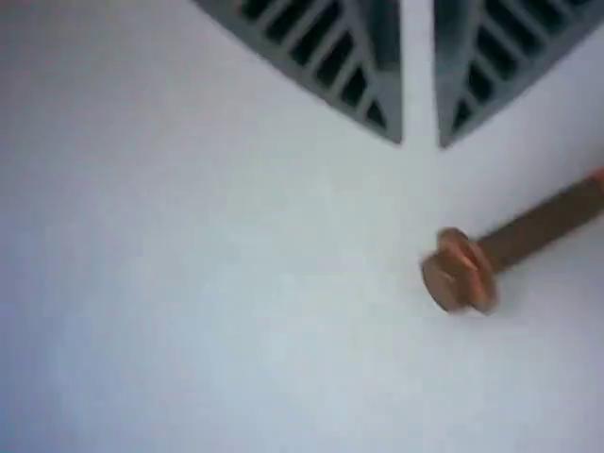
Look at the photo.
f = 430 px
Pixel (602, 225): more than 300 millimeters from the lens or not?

Nope.

